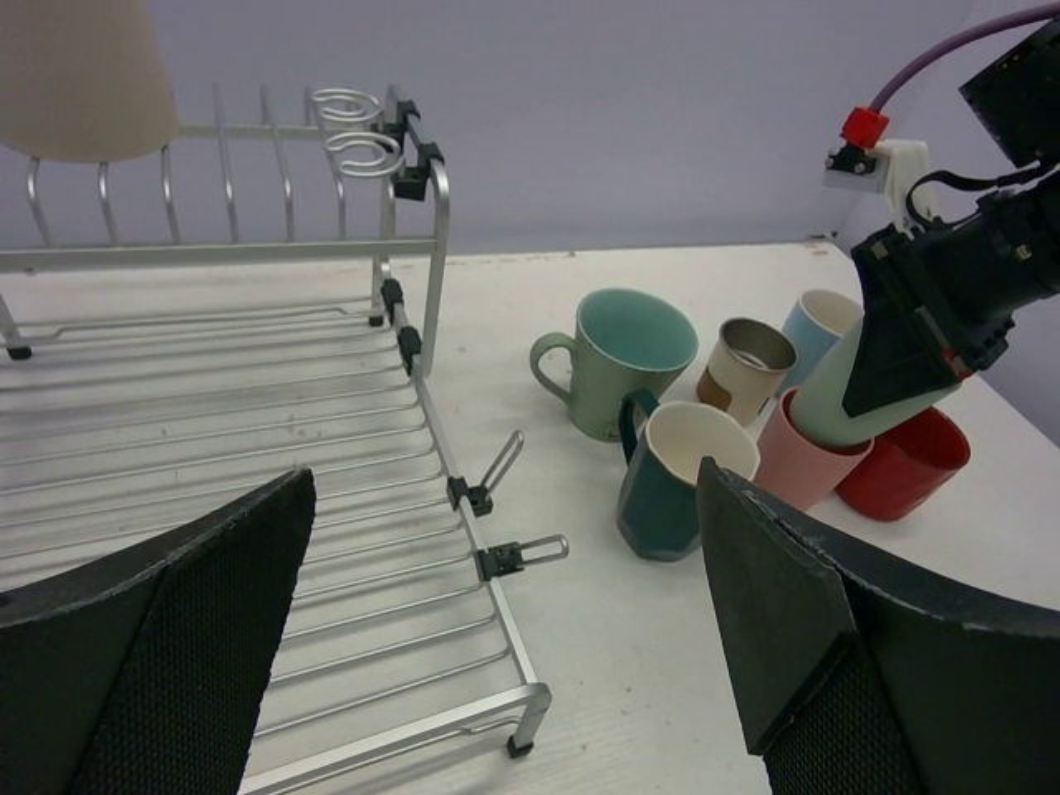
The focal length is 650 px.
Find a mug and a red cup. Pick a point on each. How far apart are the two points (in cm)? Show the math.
Mug: at (635, 343), depth ≈ 59.5 cm
Red cup: at (915, 476), depth ≈ 53.6 cm
Difference across the image ≈ 25.4 cm
Depth difference = 59.5 - 53.6 = 5.9 cm
Straight-line distance = √(difference across the image² + depth difference²) = √(25.4² + 5.9²) = 26.1 cm
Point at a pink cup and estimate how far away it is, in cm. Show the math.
Position in the image: (800, 471)
Opposite edges: (763, 427), (841, 481)
Apparent span = √((841 - 763)² + (481 - 427)²) = 95 px
True span ≈ 7.3 cm
Distance from the camera = focal length · true span / apparent span = 650 · 7.3 / 95 = 49.9 cm
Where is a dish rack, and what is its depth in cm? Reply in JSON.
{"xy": [141, 418], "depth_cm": 51.0}
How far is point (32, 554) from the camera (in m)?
0.419
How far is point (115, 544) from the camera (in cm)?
43.3
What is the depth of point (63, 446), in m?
0.479
